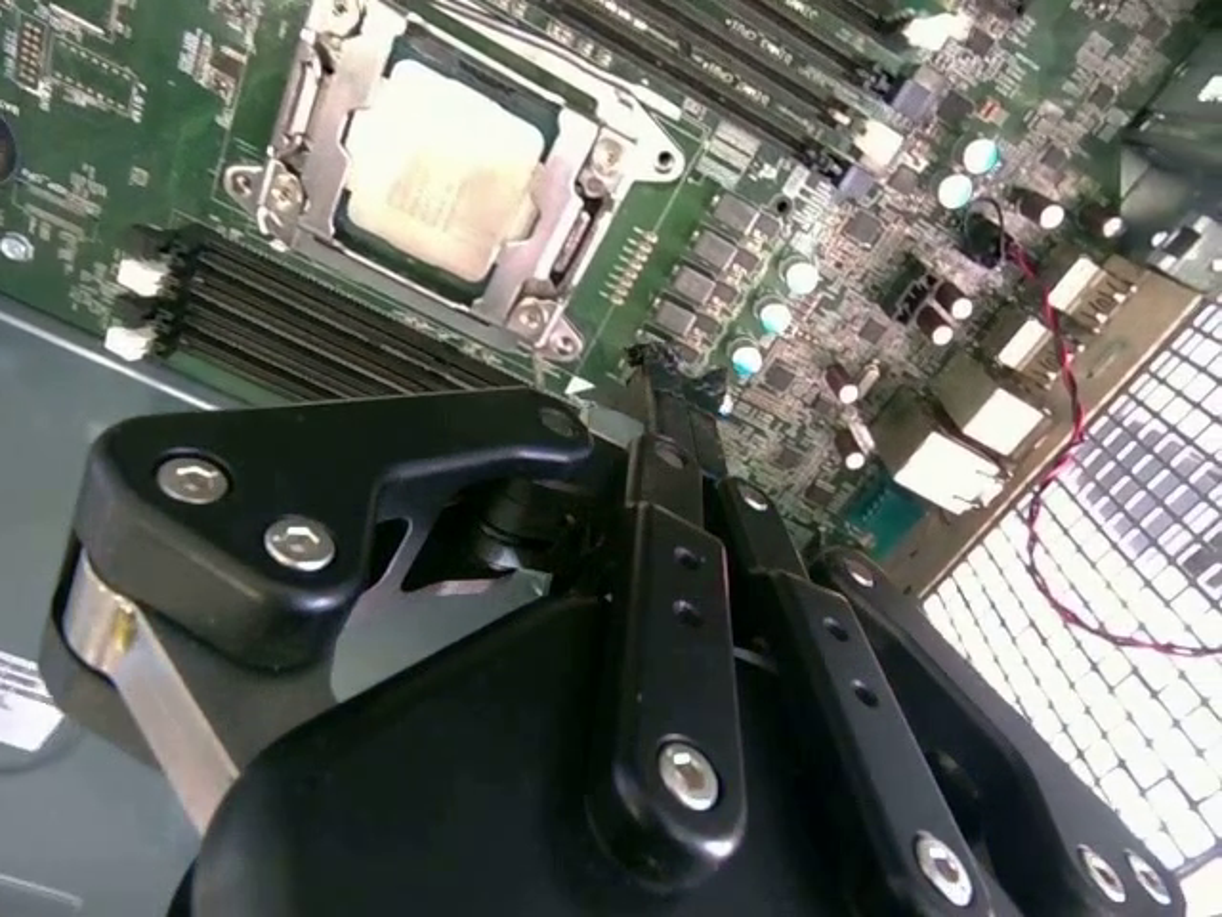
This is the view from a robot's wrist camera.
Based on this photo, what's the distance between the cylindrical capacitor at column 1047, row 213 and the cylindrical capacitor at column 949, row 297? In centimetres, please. 2.8 centimeters
